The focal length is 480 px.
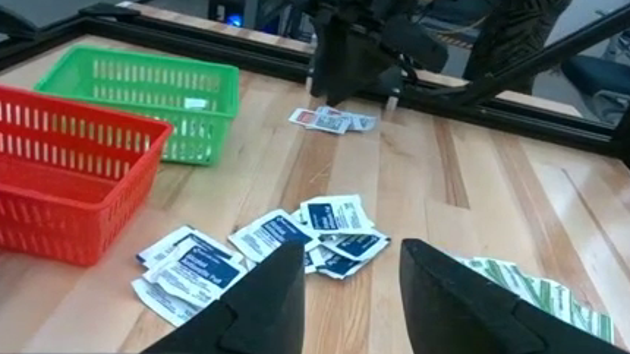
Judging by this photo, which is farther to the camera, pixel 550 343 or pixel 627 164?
pixel 627 164

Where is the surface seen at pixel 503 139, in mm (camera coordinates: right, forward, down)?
(236, 596, -47)

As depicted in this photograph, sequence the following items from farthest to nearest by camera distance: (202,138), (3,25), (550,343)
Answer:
(3,25), (202,138), (550,343)

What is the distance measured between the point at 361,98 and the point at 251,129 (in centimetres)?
19.1

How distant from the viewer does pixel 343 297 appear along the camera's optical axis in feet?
1.02

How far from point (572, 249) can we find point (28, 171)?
448mm

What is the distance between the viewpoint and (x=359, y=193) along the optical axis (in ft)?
1.39

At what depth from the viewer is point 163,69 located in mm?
460

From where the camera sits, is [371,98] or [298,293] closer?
[298,293]

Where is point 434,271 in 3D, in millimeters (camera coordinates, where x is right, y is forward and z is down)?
(22, 87, 17)

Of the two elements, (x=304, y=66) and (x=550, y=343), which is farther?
(x=304, y=66)

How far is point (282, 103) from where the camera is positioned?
564 mm

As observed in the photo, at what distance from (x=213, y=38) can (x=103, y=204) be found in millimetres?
469

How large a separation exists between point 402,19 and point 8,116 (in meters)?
0.33

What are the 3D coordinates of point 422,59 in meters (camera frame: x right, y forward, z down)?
(0.097, 0.430, -0.107)

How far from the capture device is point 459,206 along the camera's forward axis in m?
0.44

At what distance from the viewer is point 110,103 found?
0.36m

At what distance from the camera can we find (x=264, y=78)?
2.025 feet

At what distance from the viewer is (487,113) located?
621 mm

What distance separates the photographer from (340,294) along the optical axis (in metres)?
0.31

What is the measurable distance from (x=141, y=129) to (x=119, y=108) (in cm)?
3.5

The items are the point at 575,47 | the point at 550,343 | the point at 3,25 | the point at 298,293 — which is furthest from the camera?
the point at 575,47

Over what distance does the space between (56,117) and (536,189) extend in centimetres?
45.3
